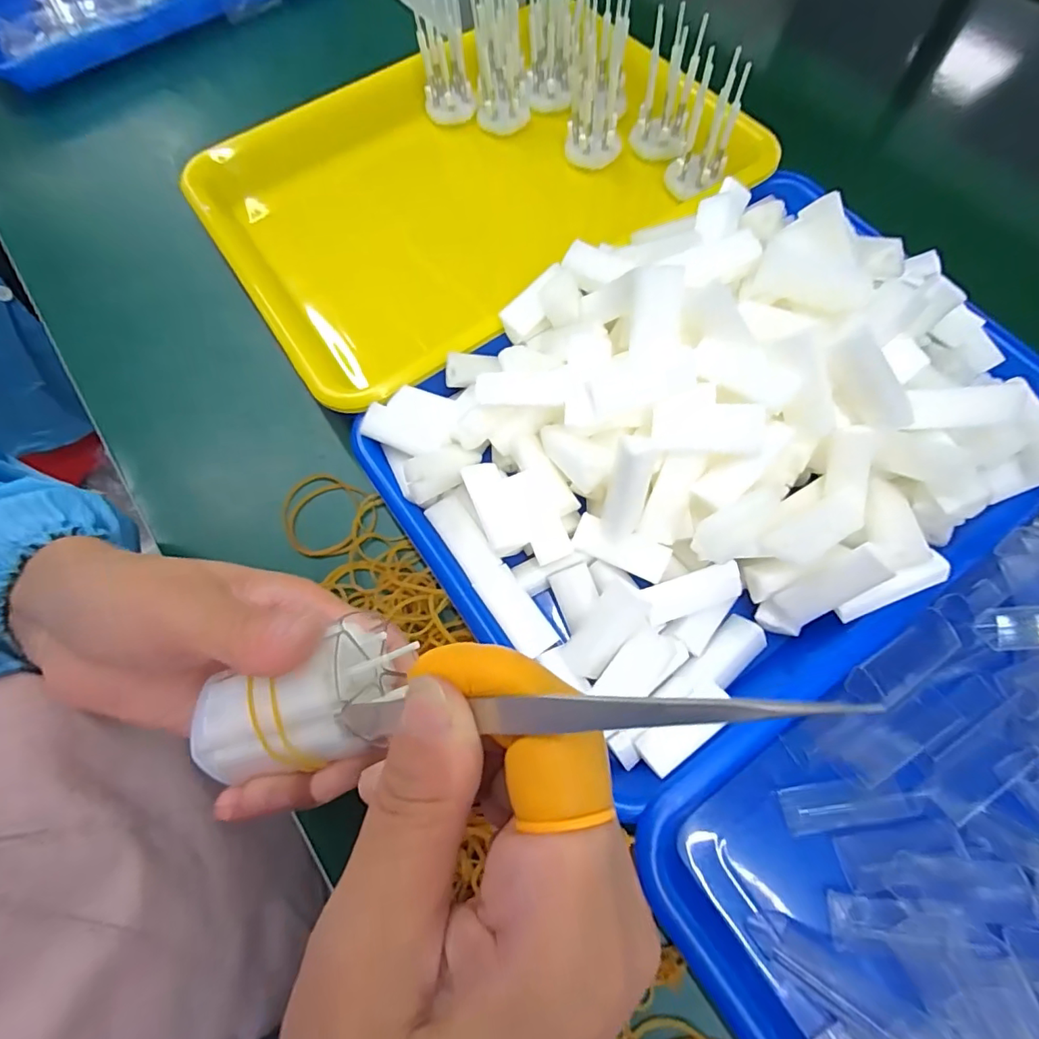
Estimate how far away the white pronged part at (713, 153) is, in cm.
32.4
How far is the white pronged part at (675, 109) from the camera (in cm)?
34.5
